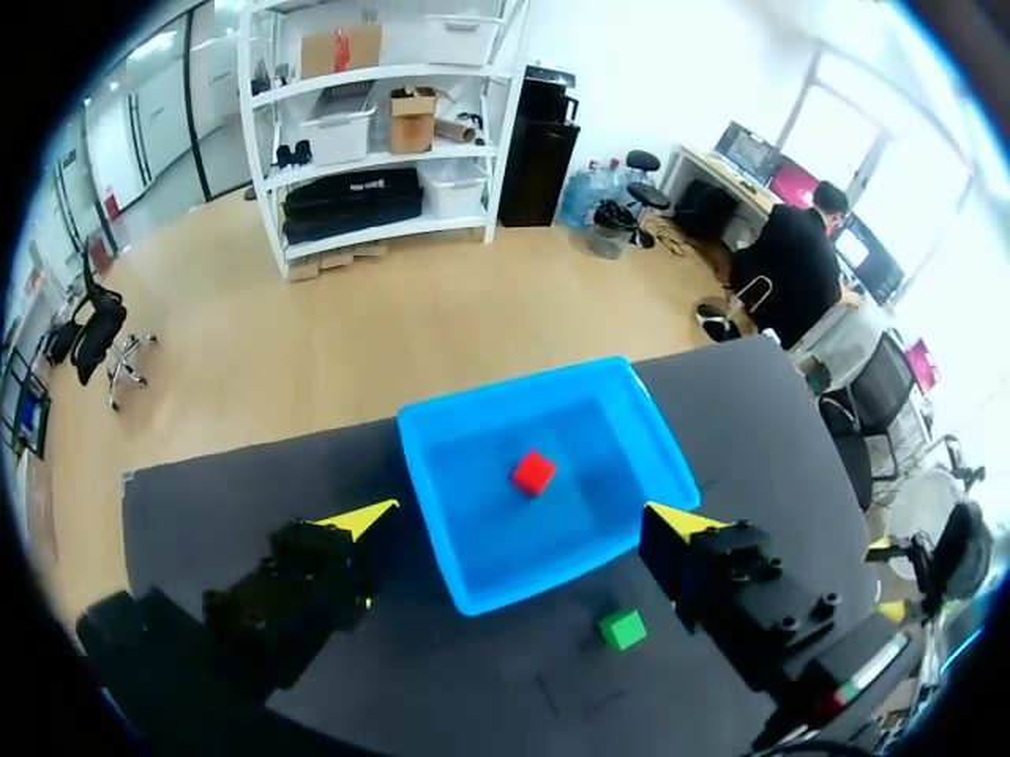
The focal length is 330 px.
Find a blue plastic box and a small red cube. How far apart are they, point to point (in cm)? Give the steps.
Blue plastic box: at (507, 544), depth: about 27.5 cm
Small red cube: at (534, 473), depth: about 28.5 cm
Gap across the image: about 7.0 cm
Depth gap = 28.5 - 27.5 = 1.0 cm
Distance = sqrt(gap across the image^2 + depth gap^2) = sqrt(7.0^2 + 1.0^2) = 7.1 cm
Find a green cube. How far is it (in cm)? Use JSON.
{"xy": [622, 630], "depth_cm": 22.3}
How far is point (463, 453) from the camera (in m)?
0.309
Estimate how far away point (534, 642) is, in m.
0.231
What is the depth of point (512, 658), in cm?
21.9
